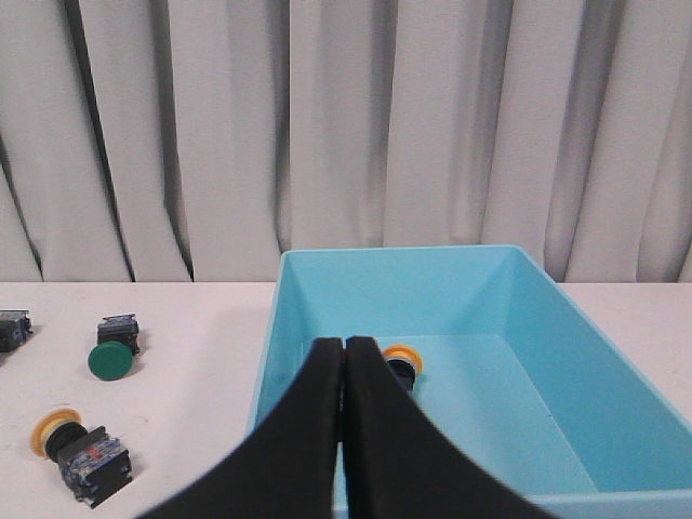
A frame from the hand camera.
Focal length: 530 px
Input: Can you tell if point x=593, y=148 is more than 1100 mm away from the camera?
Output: Nope
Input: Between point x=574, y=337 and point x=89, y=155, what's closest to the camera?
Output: Point x=574, y=337
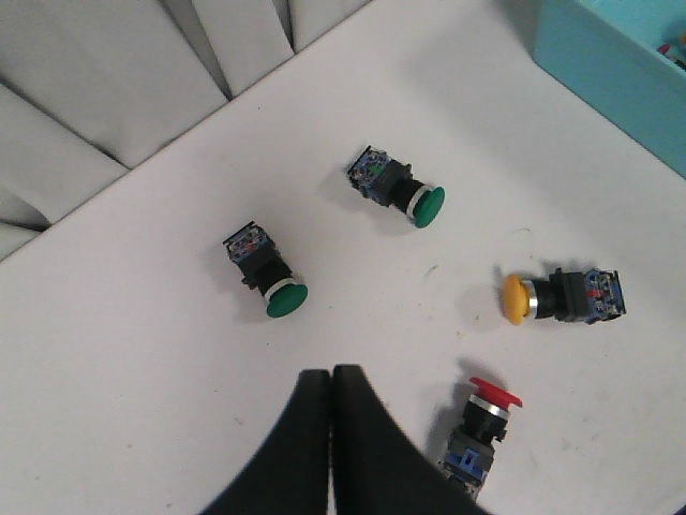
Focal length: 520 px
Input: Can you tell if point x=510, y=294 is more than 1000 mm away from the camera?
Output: Nope
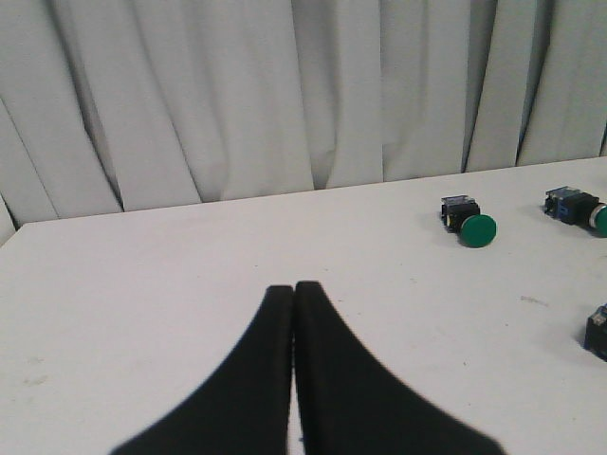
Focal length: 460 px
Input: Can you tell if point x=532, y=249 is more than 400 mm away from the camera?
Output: Yep
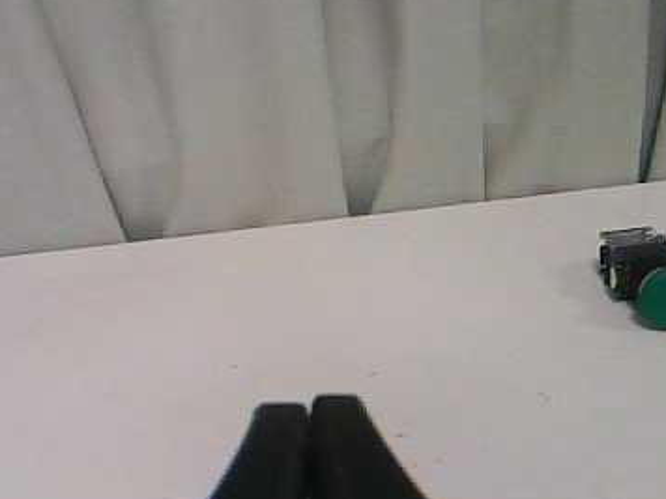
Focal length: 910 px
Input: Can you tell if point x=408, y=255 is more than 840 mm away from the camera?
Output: Nope
